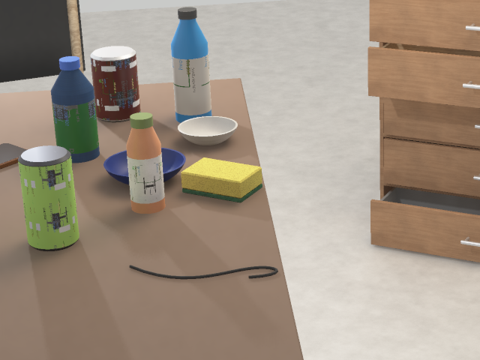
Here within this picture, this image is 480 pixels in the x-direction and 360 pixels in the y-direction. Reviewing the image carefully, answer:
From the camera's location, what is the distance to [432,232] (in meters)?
3.51

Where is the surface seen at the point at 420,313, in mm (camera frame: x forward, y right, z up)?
(3247, 460, -341)

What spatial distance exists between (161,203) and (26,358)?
410mm

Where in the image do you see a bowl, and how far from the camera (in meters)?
(208,130), 1.999 meters

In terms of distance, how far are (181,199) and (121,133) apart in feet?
1.00

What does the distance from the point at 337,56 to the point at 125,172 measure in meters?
3.64

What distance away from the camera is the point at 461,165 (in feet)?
11.53

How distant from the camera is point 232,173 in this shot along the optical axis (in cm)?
175.5

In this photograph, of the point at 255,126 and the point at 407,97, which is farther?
the point at 255,126

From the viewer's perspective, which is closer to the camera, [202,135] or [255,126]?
[202,135]

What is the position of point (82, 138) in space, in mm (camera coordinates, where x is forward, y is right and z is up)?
(1897, -235, 62)

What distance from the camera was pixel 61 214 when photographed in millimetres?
1603

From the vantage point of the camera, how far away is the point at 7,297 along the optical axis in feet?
4.94

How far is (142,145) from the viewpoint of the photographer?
1684 mm

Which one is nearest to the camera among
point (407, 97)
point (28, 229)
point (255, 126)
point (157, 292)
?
point (157, 292)

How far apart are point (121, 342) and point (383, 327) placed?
73.77 inches

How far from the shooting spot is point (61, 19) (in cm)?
349.0

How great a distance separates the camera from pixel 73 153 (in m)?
1.90
